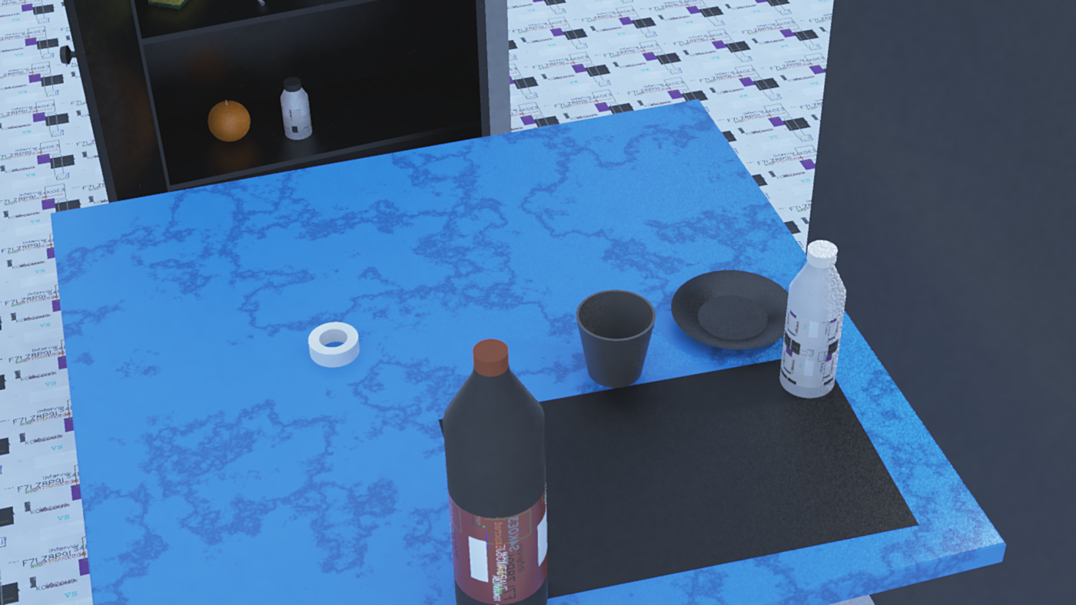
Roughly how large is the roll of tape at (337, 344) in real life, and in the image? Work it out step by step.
Physical size: about 5.5 cm
Endpoints: (309, 344), (358, 344)
Size in the image = 358 - 309 = 49 px
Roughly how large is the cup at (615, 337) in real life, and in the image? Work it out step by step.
Physical size: about 10.7 cm
Endpoints: (615, 289), (615, 387)
Size in the image = 387 - 289 = 98 px
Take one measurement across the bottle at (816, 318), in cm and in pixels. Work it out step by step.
Physical size: about 5.8 cm
Endpoints: (786, 315), (842, 322)
Size in the image = sqrt((842 - 786)^2 + (322 - 315)^2) = 56 px
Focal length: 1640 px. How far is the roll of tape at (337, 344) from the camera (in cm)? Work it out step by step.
Distance = focal length * physical size / size in the image = 1640 * 5.5 / 49 = 184.1 cm
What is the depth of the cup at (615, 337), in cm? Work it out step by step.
Distance = focal length * physical size / size in the image = 1640 * 10.7 / 98 = 179.1 cm
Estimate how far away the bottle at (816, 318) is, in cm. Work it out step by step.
Distance = focal length * physical size / size in the image = 1640 * 5.8 / 56 = 169.9 cm
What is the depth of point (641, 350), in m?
1.758
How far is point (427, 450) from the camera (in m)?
1.721
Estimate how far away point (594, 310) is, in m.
1.797
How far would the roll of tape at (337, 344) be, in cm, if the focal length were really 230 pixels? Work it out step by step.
Distance = focal length * physical size / size in the image = 230 * 5.5 / 49 = 25.8 cm
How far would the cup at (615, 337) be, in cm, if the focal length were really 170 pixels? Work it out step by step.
Distance = focal length * physical size / size in the image = 170 * 10.7 / 98 = 18.6 cm
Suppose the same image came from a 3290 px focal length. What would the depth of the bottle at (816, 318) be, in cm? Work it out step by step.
Distance = focal length * physical size / size in the image = 3290 * 5.8 / 56 = 340.8 cm
